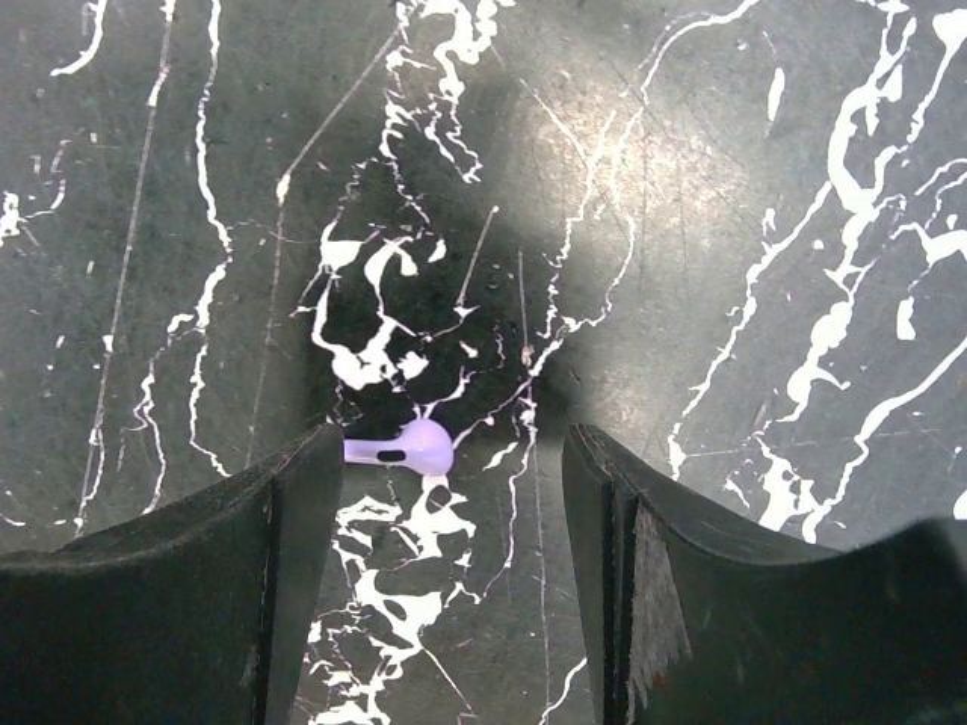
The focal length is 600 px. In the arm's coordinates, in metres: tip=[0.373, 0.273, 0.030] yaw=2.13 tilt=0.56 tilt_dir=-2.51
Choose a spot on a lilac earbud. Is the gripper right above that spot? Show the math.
Lilac earbud: pixel (420, 449)
Where the gripper would land: (455, 414)
Error right in the image ≈ -0.010 m
Error up in the image ≈ -0.010 m
Image right, in the arm's axes = (cos(yaw), sin(yaw)) = (cos(2.13), sin(2.13)) = (-0.531, 0.848)
Image up, in the arm's axes = (-sin(yaw), cos(yaw)) = (-0.848, -0.531)
Move = error right × image right + error up × image up = -0.010 × (-0.531, 0.848) + (-0.010) × (-0.848, -0.531) = (0.014, -0.003) m
New position = tip + move = (0.373, 0.273) + (0.014, -0.003) = (0.387, 0.270) m
Length of the move = √(0.014² + (-0.003)²) = 0.014 m
Lined up (within 0.02 m)? 0.014 < 0.02, so yes
